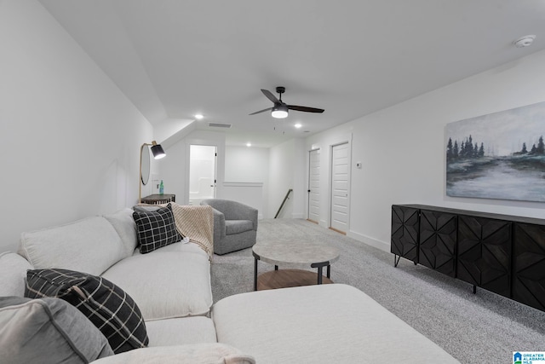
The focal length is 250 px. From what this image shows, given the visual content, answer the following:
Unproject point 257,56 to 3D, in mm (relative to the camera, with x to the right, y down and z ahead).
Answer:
(-155, -1303, 2572)

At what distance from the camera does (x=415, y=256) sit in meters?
3.08

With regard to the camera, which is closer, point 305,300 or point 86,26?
point 305,300

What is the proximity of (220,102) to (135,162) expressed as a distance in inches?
64.9

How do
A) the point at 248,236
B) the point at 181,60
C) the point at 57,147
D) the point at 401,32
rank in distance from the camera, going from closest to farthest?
the point at 57,147, the point at 401,32, the point at 181,60, the point at 248,236

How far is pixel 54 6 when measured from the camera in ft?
5.23

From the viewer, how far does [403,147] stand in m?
3.88

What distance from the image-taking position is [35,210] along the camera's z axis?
5.10 ft

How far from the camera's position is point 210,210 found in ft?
10.6

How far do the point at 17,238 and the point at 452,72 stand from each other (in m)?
4.11

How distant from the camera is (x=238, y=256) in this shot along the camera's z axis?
3.63 metres

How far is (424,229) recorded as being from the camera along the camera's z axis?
2.97m

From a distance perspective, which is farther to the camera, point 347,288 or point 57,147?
point 57,147

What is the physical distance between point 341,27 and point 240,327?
2263 mm

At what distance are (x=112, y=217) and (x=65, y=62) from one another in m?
1.25

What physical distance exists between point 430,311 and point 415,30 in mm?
2423

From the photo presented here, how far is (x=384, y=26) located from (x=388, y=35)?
0.14 m

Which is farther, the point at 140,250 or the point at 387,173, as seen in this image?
the point at 387,173

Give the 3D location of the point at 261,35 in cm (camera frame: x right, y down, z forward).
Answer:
(-9, -130, 219)

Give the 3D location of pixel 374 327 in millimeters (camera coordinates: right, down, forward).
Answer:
(440, 629, 1067)

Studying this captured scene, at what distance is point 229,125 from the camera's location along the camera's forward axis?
573cm

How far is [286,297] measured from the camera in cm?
136

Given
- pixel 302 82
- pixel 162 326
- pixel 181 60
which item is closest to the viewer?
pixel 162 326
